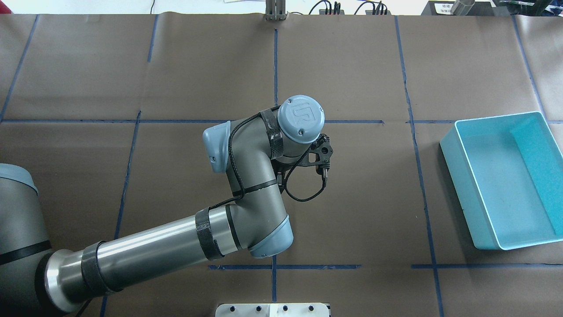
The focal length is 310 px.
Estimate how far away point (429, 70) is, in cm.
97.1
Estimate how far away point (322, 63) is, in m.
0.97
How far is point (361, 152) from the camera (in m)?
0.86
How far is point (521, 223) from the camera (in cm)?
79.5
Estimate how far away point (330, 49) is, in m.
0.99
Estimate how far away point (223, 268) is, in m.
0.76
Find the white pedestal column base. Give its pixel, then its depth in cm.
(298, 309), 71.0 cm
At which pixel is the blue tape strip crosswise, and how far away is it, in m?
(1, 121), 0.890 m
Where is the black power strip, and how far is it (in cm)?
(380, 10), 112.8 cm
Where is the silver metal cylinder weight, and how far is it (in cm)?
(461, 7), 107.9 cm
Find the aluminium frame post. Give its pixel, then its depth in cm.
(275, 9), 98.8 cm
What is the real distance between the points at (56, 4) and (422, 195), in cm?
148.2
